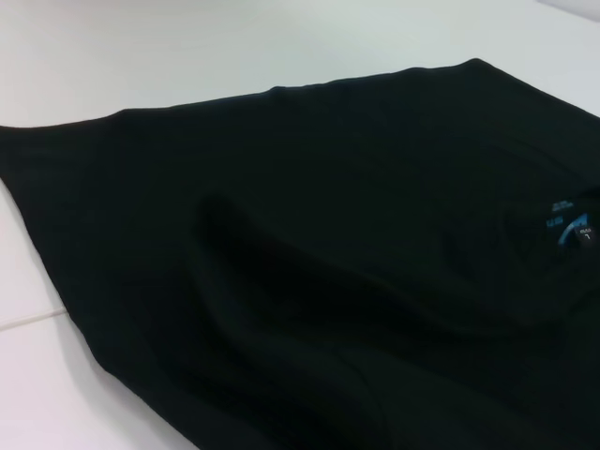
distance camera the surface at x=29, y=399
Measure in cm. 24.6 centimetres
Estimate the distance from the camera to the surface at x=62, y=426. Measure in cm. 23.8 centimetres
What's the depth of the surface at x=438, y=158 in this frame (cm)? 46.1 centimetres
